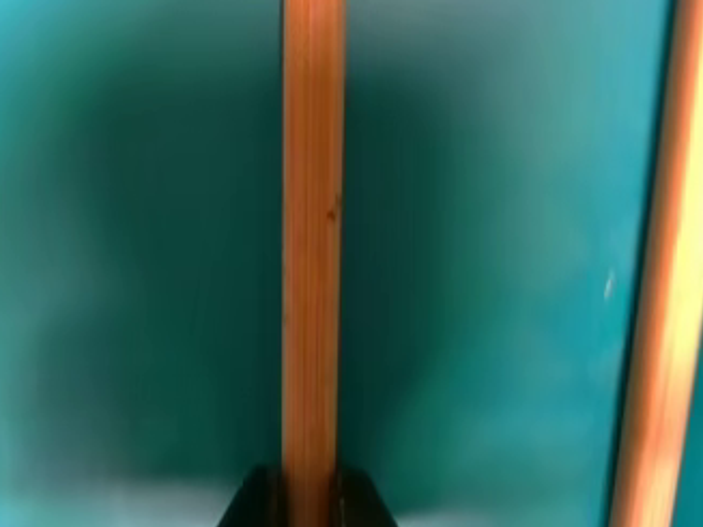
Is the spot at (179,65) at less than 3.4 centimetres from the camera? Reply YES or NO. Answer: NO
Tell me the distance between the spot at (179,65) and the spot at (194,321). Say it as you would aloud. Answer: Three centimetres
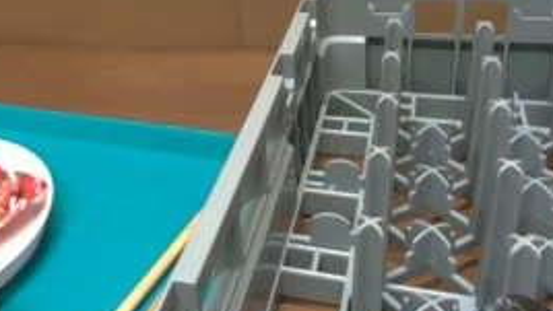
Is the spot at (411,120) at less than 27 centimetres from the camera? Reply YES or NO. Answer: NO
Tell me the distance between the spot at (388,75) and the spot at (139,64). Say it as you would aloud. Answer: Twenty-five centimetres
